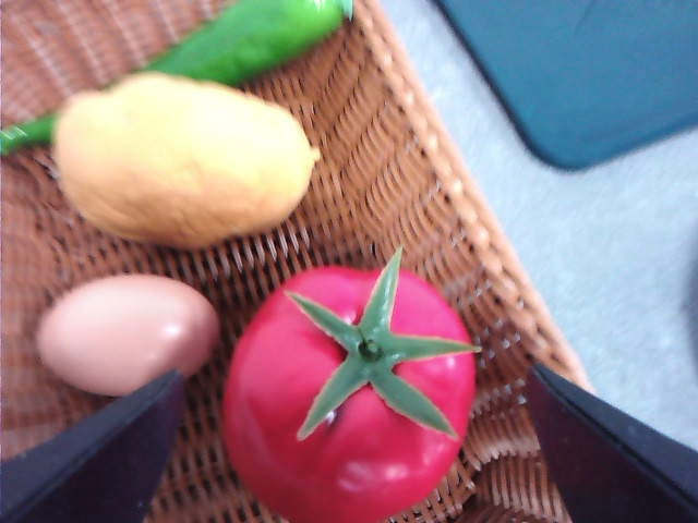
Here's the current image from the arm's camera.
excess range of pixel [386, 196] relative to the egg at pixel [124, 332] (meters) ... 0.040
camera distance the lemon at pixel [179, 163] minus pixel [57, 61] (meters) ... -0.057
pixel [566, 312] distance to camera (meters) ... 0.231
